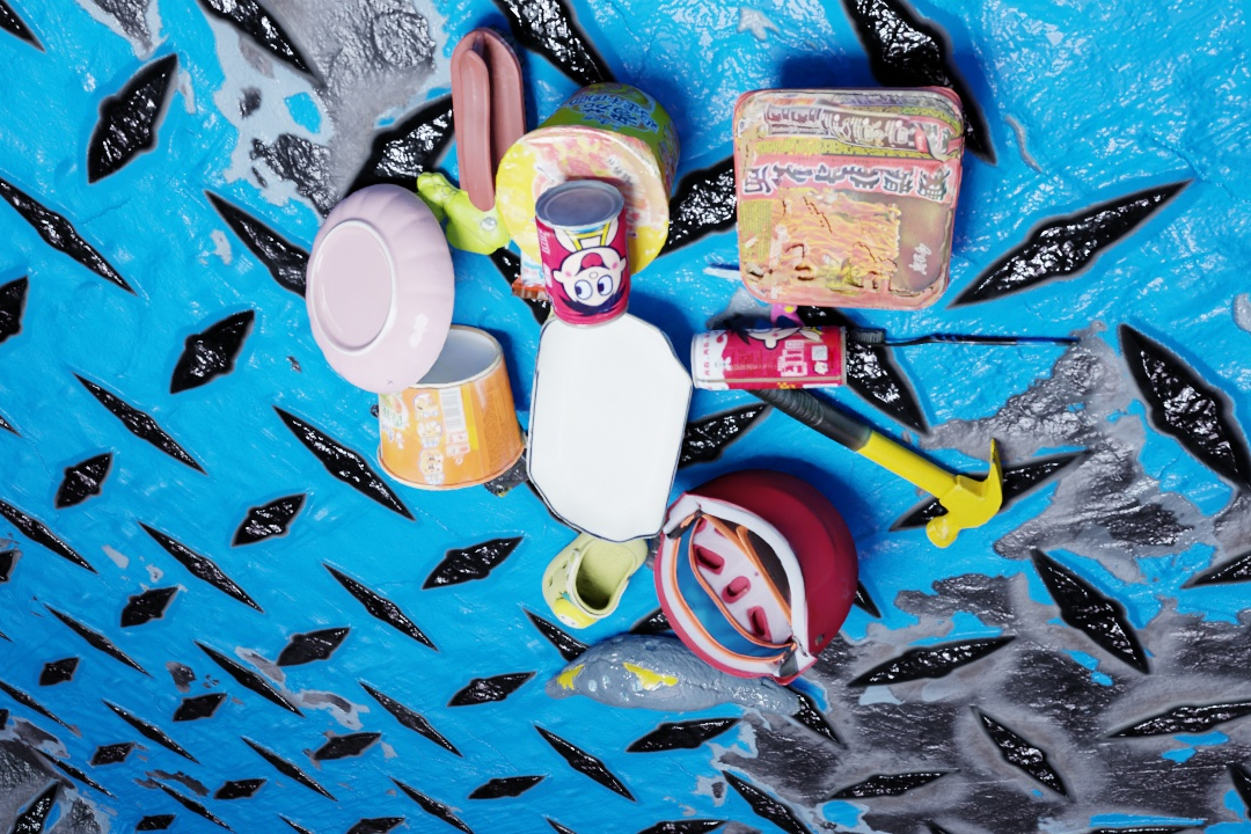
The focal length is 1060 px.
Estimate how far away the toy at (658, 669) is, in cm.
132.1
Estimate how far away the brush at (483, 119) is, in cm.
86.3
